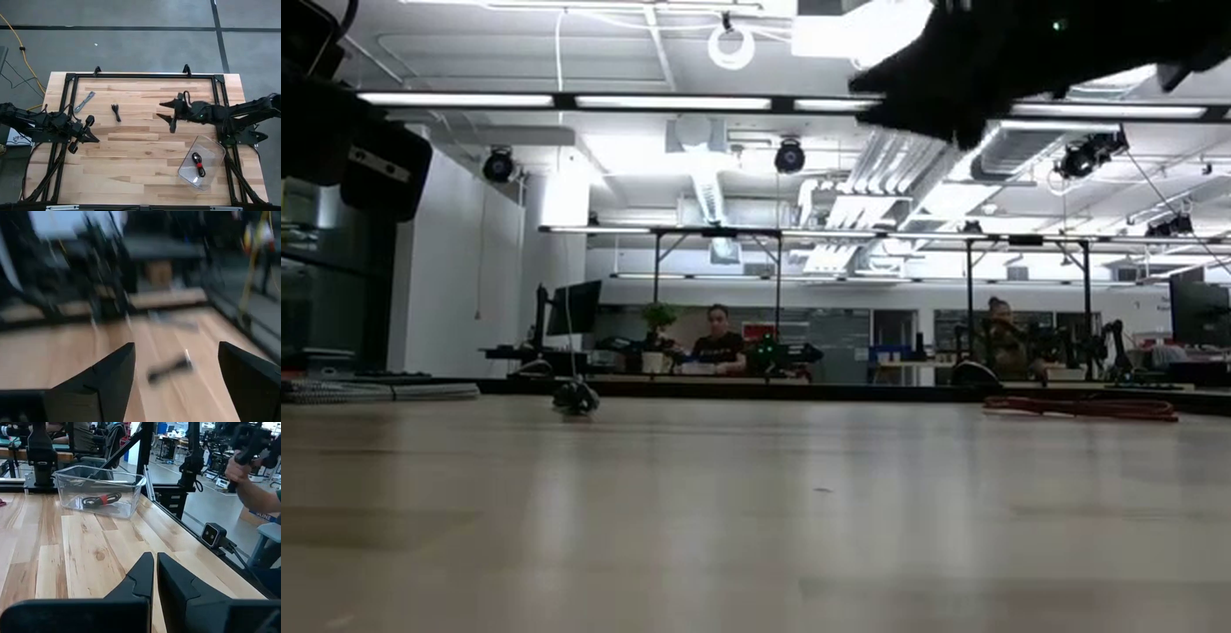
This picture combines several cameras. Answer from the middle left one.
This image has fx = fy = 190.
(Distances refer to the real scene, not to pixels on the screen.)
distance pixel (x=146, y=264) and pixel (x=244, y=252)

1812 mm or so.

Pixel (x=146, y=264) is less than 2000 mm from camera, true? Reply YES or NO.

YES

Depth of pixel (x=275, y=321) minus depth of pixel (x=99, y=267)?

It's 1760 mm deeper.

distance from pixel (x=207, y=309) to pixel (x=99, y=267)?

436 mm

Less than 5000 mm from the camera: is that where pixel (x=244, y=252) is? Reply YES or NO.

YES

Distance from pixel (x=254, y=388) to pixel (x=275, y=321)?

Around 2696 mm.

